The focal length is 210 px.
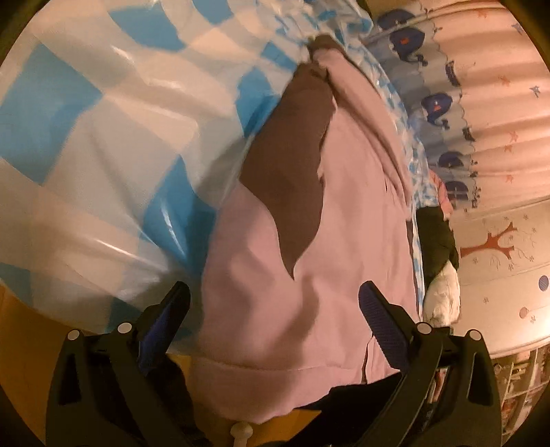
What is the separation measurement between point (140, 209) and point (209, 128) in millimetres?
65

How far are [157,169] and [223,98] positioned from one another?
0.07 meters

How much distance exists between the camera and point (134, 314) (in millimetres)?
87

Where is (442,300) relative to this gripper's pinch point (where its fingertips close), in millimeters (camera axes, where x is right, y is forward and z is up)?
(740, 527, -295)

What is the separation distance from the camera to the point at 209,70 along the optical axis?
11.2cm

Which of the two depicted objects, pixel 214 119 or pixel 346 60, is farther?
pixel 346 60

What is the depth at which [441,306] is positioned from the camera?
64.0 centimetres

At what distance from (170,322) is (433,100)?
140.6 cm

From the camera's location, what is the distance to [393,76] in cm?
82.0

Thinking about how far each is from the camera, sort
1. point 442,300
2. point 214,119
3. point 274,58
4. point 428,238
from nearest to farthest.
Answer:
point 214,119 < point 274,58 < point 442,300 < point 428,238

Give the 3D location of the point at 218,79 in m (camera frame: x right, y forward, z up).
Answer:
(-0.038, 0.119, 0.102)

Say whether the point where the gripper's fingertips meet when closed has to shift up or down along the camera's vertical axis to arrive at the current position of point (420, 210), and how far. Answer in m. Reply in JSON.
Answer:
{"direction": "up", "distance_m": 0.109}

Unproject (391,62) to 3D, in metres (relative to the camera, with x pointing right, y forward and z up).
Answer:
(0.651, 0.757, 0.895)

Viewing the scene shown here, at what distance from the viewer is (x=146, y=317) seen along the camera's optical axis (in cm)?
7.0

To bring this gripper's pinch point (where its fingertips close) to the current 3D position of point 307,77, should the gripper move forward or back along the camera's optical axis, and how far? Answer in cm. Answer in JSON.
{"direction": "forward", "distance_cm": 6.9}

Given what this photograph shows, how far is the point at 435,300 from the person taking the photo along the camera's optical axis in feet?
2.21

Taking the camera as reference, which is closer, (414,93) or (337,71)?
(337,71)

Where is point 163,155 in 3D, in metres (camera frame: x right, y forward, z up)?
(-0.060, 0.098, 0.037)

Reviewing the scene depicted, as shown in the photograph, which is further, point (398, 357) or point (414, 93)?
point (414, 93)

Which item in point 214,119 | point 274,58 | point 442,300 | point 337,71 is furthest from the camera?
point 442,300

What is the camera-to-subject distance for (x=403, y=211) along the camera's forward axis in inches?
18.07

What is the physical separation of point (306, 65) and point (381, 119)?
10.18 inches

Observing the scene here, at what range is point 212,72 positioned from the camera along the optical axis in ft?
0.37

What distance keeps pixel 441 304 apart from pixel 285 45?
3.349 ft

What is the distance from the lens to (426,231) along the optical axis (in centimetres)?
84.3

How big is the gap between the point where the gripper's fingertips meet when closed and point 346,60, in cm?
45.0

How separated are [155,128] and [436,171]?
1.82m
